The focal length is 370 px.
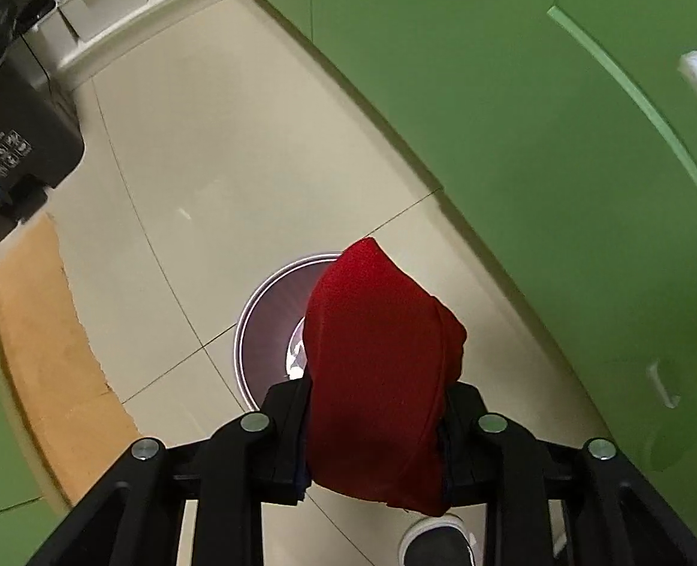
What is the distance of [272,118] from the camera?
64.6 centimetres

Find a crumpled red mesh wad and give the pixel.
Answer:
[382, 373]

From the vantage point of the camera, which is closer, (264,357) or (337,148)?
(264,357)

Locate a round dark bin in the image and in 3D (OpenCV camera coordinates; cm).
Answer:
[268,331], at (-9.8, 5.9, 43.8)

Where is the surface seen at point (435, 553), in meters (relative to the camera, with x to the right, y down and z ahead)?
(0.136, 0.451, 0.474)

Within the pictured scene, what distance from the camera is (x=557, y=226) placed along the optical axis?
0.372 meters

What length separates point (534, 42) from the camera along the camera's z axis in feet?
0.778

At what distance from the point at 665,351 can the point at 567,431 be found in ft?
1.027

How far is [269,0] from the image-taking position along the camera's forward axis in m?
0.634

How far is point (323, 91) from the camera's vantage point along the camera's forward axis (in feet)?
2.169

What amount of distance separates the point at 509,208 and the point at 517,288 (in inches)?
6.34

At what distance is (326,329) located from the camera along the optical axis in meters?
0.082

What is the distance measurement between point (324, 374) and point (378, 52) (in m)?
0.523

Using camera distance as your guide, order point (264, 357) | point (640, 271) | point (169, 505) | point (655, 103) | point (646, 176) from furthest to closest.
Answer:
point (264, 357)
point (640, 271)
point (646, 176)
point (655, 103)
point (169, 505)

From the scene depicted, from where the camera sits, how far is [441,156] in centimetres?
51.1

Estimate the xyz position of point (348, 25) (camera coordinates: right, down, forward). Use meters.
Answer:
(-0.005, -0.397, 0.468)

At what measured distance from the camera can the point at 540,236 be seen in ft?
1.356

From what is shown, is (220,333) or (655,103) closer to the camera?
(655,103)

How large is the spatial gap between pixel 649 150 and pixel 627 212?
0.075 meters

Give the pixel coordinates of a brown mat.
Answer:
(46, 355)
